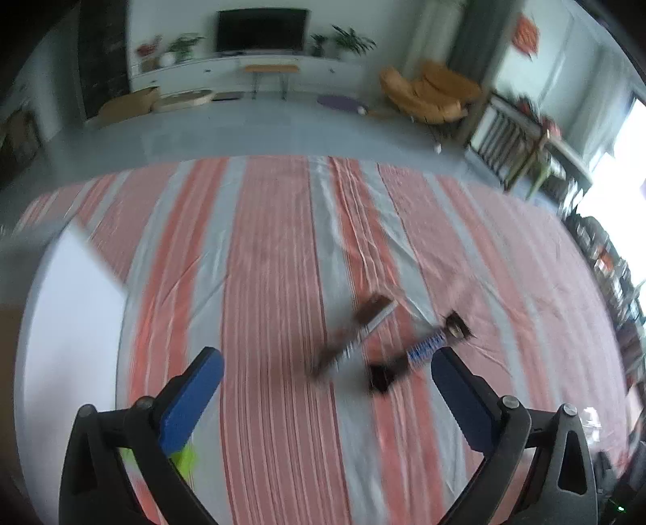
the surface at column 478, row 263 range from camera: 27.1cm.
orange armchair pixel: column 432, row 93
